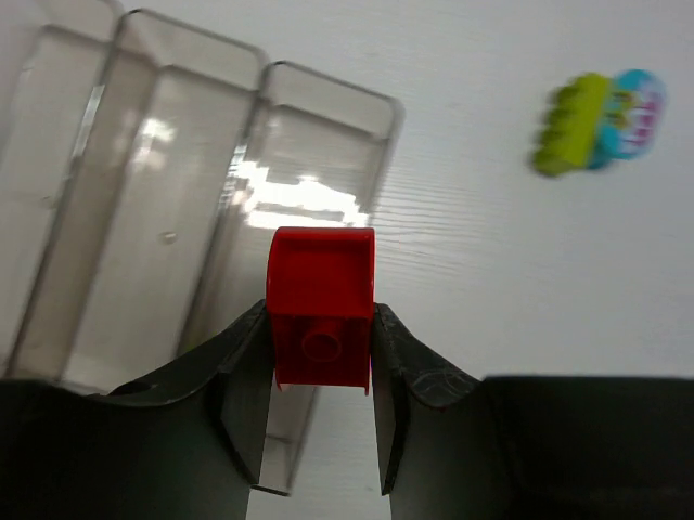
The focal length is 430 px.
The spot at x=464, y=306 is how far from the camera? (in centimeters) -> 30.2
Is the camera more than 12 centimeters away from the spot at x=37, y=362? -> yes
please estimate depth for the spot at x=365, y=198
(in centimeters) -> 29.4
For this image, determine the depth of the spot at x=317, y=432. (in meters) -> 0.292
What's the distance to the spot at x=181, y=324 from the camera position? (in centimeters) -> 28.1
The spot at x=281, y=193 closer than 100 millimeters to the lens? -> no
